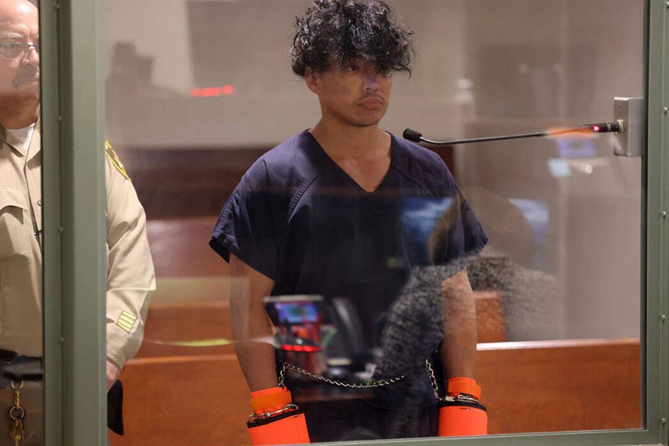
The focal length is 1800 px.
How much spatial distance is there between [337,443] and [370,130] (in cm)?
75

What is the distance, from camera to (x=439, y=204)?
14.2 feet

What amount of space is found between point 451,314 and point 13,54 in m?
1.25

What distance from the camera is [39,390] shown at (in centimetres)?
389

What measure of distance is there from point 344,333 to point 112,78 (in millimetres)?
859

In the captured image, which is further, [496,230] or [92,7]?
[496,230]

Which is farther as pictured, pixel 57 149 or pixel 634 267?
pixel 634 267

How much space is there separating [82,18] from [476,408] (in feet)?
4.73

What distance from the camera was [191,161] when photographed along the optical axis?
13.3 ft

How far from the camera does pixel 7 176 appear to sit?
3.97 metres

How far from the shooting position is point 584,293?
452 centimetres

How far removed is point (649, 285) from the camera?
433cm

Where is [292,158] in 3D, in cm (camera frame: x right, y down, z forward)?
(-10, -15, 418)

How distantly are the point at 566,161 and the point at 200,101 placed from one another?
0.98m

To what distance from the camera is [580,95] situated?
4.41 meters

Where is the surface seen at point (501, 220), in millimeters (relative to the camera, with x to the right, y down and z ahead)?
(409, -7, 4386)

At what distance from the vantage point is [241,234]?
4160mm

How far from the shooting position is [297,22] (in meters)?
4.13

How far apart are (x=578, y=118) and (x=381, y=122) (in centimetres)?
52

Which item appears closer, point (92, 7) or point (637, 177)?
point (92, 7)

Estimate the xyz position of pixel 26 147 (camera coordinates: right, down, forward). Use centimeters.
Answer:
(-67, -17, 393)
